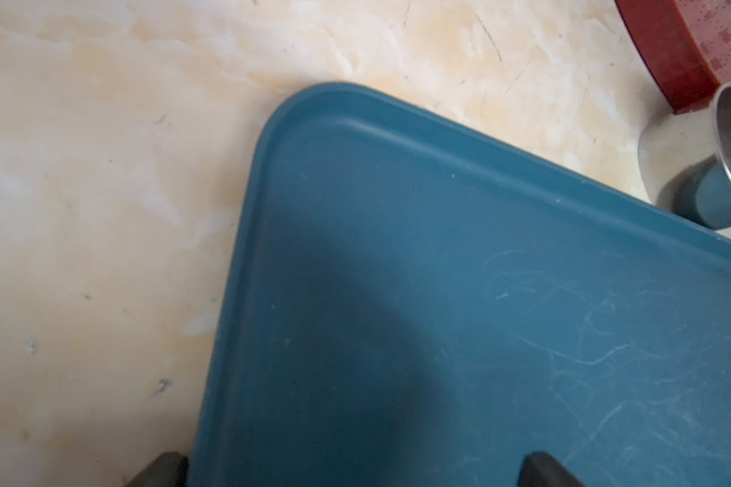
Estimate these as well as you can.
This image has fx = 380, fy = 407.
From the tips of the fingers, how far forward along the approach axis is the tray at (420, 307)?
4.8 centimeters

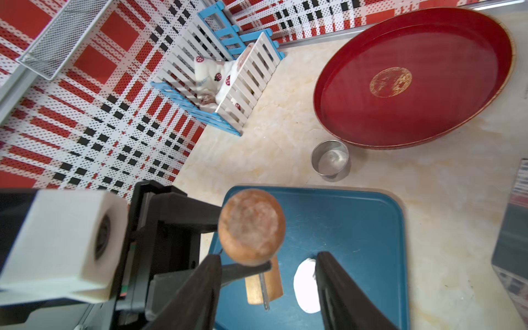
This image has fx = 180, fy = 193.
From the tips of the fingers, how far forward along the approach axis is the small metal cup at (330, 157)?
28.7 centimeters

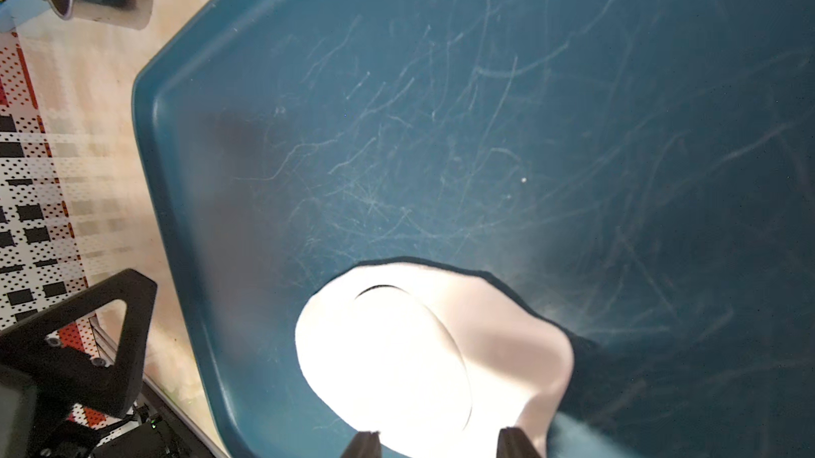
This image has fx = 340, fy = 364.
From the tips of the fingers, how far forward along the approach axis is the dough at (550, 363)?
1.9 centimeters

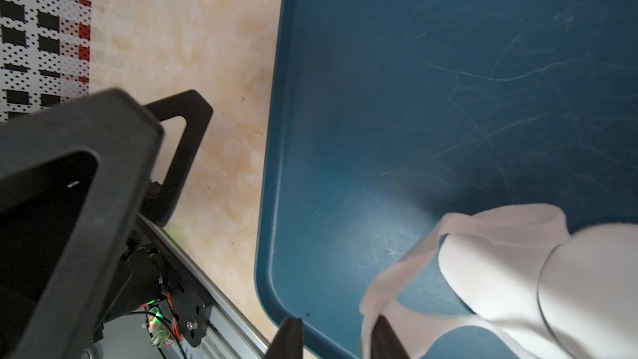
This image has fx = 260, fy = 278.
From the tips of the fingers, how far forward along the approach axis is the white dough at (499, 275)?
3.8 centimeters

